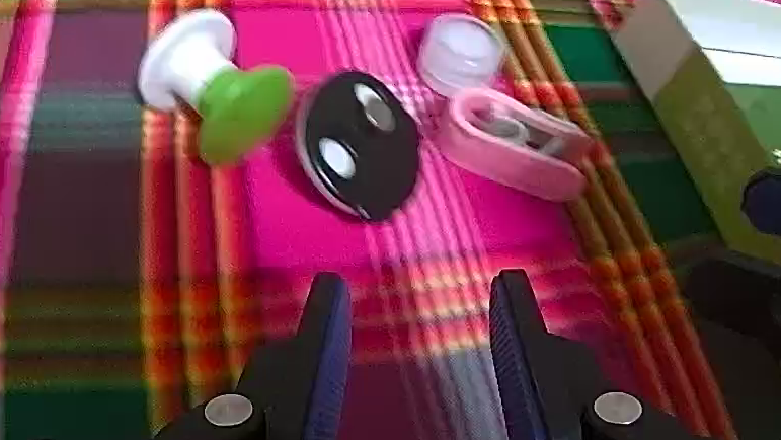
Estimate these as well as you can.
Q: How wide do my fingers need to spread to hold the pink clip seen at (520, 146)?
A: 2.5 cm
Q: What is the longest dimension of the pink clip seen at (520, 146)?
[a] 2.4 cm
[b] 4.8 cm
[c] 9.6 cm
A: [b] 4.8 cm
